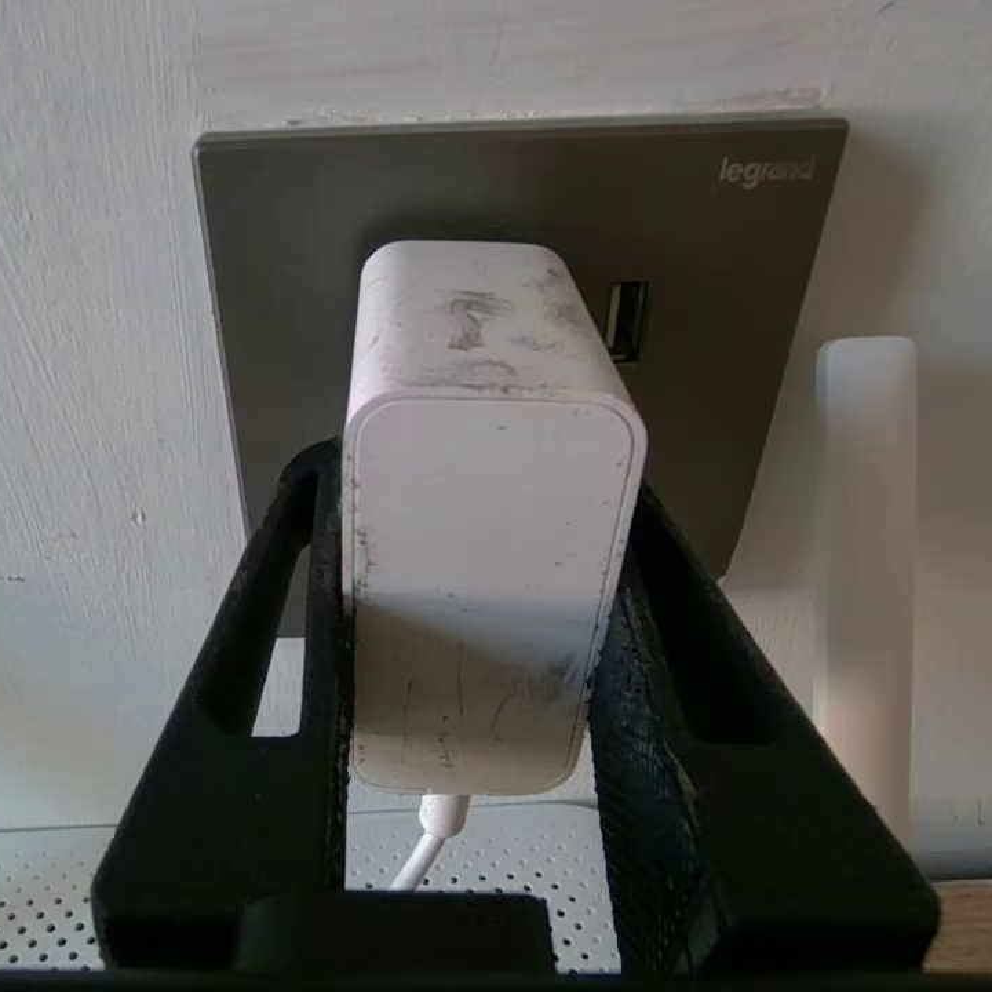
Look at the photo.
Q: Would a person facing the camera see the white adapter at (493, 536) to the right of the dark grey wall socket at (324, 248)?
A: No
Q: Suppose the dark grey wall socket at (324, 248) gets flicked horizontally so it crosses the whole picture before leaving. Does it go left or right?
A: Right
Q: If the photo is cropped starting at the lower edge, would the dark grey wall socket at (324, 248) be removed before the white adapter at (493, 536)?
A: No
